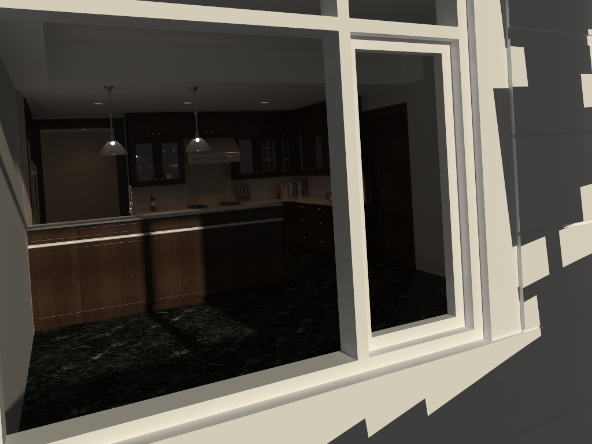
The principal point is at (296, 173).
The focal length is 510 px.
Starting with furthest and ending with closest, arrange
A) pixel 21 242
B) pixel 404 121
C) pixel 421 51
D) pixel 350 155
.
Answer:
pixel 404 121
pixel 21 242
pixel 421 51
pixel 350 155

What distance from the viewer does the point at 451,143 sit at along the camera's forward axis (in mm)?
2740

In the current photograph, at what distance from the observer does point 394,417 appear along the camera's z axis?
93.9 inches

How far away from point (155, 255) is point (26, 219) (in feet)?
4.51

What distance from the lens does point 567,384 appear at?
9.68 ft

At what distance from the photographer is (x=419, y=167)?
6933 millimetres

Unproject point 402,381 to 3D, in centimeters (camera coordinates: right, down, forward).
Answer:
(50, 98, 240)

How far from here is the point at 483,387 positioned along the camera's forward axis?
2636 millimetres

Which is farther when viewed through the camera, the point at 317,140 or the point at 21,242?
the point at 317,140

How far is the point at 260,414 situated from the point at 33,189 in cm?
623

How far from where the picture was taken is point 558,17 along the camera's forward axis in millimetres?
2938

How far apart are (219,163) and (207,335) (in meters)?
4.97

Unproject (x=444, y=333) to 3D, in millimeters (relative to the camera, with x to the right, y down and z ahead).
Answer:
(779, 838, 2682)

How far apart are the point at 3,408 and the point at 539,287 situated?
2.62 meters

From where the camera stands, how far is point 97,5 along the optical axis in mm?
1897

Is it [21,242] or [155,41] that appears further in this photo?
[155,41]

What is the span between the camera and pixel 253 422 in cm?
207

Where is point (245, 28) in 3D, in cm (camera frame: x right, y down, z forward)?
(-22, -63, 221)

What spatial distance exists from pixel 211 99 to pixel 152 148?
5.95ft

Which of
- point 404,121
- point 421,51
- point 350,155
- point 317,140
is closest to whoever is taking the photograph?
point 350,155

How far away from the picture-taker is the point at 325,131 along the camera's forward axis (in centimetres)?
863

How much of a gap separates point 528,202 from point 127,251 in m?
4.29

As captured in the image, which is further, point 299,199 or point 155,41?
point 299,199
